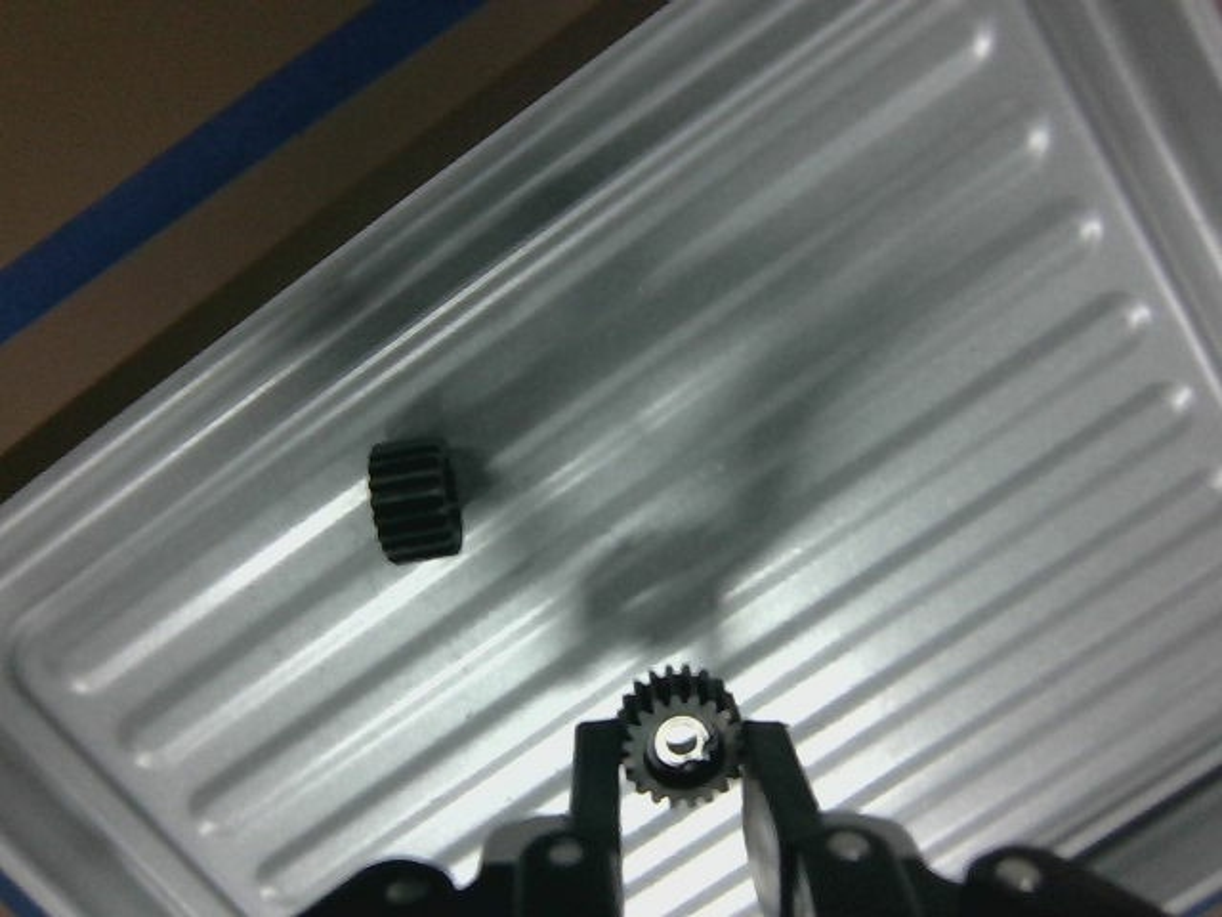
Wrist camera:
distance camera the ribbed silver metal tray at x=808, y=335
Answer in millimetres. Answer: 164 mm
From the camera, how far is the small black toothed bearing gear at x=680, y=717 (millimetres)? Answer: 148 mm
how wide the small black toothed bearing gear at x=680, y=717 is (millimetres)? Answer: 19 mm
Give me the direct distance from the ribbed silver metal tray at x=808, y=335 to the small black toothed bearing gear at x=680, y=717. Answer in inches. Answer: 2.8 in
